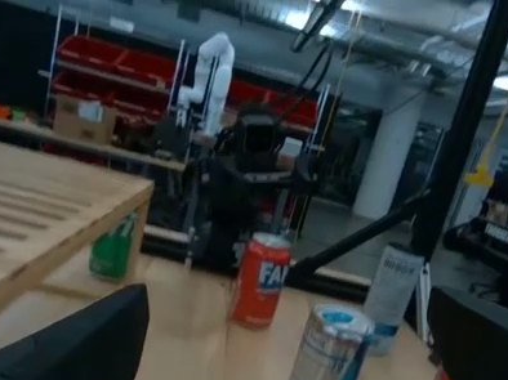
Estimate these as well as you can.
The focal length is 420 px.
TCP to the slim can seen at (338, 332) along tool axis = 18cm
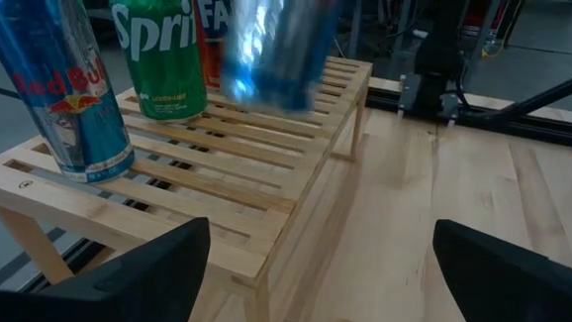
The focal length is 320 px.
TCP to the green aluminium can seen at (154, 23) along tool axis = 18cm
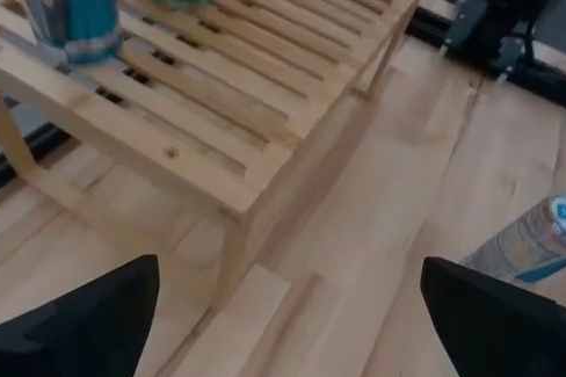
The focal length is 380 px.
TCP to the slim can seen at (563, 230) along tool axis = 17cm
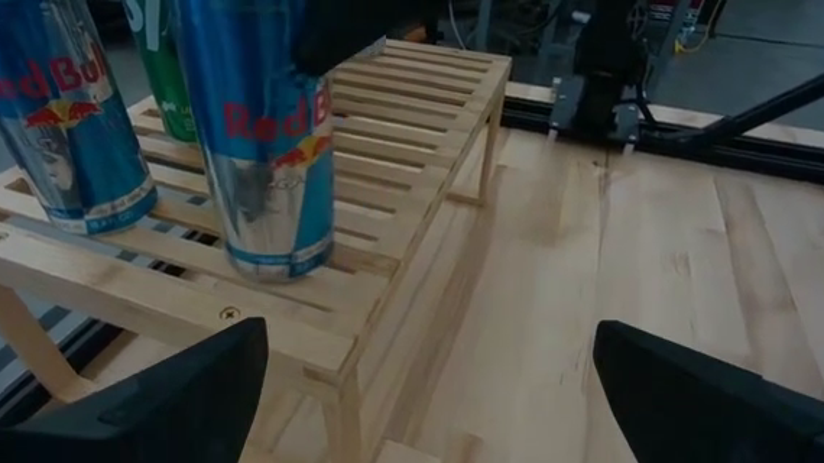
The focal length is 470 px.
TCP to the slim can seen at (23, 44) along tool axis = 10cm
